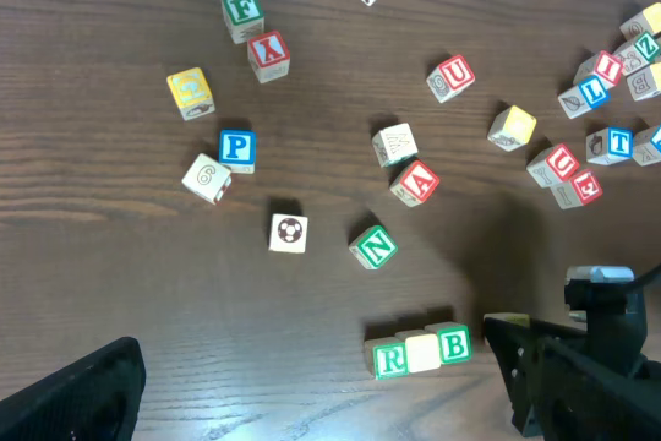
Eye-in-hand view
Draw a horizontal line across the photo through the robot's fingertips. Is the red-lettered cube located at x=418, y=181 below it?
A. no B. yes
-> A
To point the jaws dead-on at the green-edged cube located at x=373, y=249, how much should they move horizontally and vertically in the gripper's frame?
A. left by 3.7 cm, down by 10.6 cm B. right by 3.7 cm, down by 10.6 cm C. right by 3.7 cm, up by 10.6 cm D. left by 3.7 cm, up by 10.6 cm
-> B
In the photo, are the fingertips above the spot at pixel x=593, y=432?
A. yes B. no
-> A
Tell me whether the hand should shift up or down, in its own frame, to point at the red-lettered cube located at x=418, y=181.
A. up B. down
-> B
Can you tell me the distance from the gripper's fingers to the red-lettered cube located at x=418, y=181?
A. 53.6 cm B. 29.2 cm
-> B
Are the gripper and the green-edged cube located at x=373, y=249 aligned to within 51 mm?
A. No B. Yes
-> A
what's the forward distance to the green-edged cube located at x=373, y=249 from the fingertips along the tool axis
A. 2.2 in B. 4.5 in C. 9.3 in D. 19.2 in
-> C
